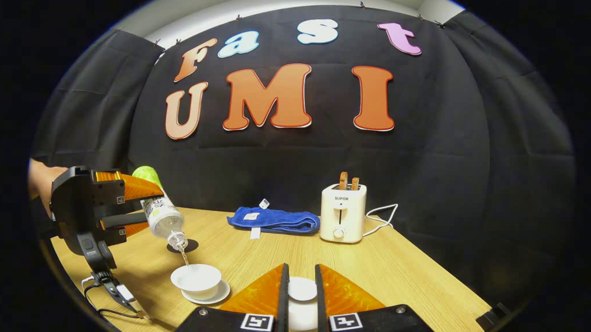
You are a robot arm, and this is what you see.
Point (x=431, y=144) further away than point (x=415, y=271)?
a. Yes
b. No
a.
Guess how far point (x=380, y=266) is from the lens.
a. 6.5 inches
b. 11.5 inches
b.
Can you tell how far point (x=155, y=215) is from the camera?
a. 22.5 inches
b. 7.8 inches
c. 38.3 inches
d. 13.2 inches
b.
